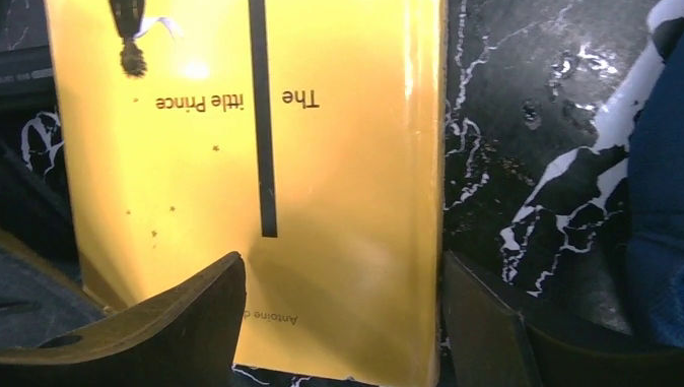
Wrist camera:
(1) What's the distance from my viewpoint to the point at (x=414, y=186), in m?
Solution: The depth is 0.132 metres.
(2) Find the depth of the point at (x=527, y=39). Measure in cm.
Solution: That's 13.2 centimetres.
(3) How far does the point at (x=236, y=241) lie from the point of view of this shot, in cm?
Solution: I'd say 15.5 centimetres.
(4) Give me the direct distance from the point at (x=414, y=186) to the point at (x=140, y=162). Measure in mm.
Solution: Somewhere around 101 millimetres.
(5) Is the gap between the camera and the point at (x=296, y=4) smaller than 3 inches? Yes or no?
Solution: no
